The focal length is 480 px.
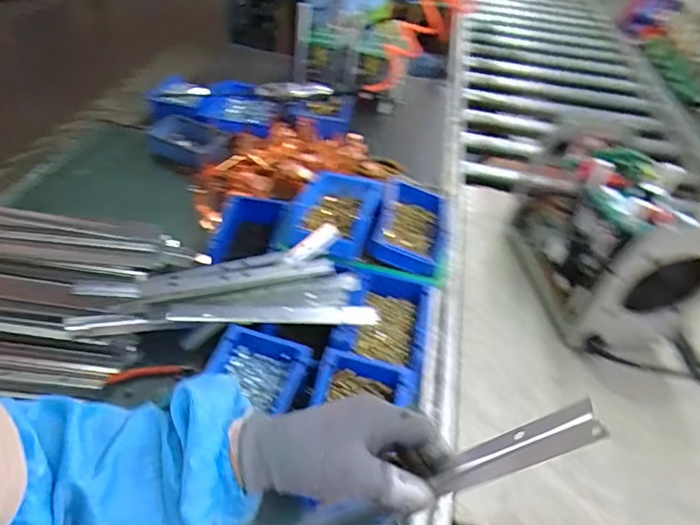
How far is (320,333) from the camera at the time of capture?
588 mm

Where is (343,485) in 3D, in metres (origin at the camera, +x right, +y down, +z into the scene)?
(-0.005, 0.141, 0.302)

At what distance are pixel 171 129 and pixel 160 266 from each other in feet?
1.529

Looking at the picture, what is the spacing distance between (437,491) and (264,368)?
306mm

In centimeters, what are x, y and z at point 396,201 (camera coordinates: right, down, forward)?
(7.2, -9.6, 75.9)

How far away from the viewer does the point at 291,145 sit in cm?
97.0

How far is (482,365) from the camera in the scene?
0.708 m

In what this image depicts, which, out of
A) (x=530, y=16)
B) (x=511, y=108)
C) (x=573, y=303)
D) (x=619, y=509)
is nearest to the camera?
(x=619, y=509)

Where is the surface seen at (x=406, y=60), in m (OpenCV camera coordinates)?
(0.137, -0.494, 1.184)

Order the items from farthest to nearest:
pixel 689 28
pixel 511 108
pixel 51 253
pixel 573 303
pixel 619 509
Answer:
pixel 689 28 > pixel 511 108 > pixel 573 303 > pixel 51 253 > pixel 619 509

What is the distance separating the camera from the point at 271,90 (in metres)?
1.044

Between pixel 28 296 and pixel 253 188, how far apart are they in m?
0.402

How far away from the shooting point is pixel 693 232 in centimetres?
58.1

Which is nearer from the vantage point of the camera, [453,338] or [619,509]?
[619,509]

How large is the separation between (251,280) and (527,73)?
1.524 metres

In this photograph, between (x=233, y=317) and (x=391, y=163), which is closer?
(x=233, y=317)

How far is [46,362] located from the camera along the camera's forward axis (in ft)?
1.871

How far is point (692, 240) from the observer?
0.585 metres

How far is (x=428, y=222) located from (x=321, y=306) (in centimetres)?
27.0

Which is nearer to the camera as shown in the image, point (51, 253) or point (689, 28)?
point (51, 253)

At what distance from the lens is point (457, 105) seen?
4.611ft

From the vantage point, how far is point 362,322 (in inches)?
24.15

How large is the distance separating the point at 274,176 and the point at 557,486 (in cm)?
63.6
